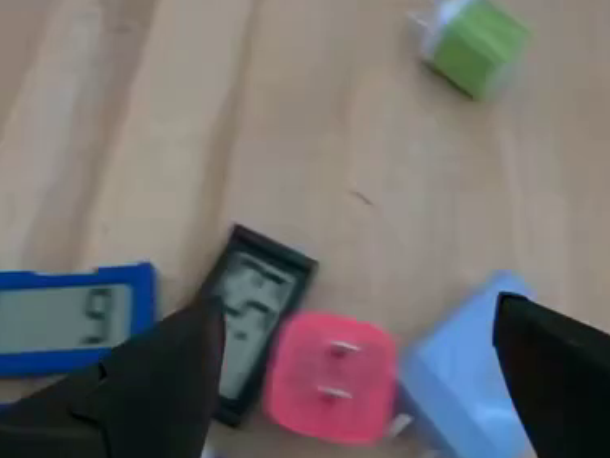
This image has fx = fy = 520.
Aiming the tool tip at the blue display at column 55, row 321 without moving forward requires 9.2 cm to the left and 3.1 cm down.
Moving straight along its axis, the tool tip reaches the level of the blue display at column 55, row 321 after 5.0 cm.
To grasp the small black display at column 257, row 310, the jaws have to slide left.
The gripper's remaining advance to be level with the small black display at column 257, row 310 is 5.7 cm.
Aligning the claw with the pink plug cube at column 334, row 378 in the end effector's frame takes 0.3 cm to the left and 3.3 cm down.
Only counting the approach direction, the pink plug cube at column 334, row 378 is forward of the fingertip plane by 2.3 cm.
Taken left-right from the claw, the light blue block at column 475, row 394 is located 4.0 cm to the right.
